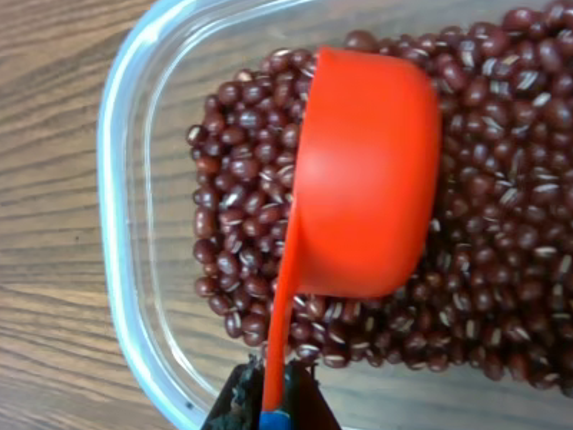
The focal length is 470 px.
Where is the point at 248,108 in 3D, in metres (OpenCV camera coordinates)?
(-0.011, -0.031, 0.134)

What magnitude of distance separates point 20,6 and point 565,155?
9.77 inches

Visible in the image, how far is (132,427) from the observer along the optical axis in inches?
8.61

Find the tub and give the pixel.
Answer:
[138, 179]

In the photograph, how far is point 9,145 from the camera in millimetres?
240

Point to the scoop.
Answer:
[367, 164]

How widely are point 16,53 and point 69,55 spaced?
0.037 meters

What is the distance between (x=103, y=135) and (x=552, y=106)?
10.9 centimetres

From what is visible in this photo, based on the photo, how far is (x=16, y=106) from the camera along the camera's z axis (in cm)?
23.6

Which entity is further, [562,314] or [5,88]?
[5,88]

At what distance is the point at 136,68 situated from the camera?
11.4cm

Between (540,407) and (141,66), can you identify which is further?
(540,407)

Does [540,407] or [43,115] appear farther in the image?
[43,115]

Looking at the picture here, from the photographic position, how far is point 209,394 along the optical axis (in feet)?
0.655

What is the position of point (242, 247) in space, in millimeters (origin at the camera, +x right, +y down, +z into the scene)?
(-13, 9, 136)

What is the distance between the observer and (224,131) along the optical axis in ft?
0.445

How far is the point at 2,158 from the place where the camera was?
0.796 feet

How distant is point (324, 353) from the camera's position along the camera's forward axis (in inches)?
5.33

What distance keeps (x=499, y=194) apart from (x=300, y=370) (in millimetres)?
71
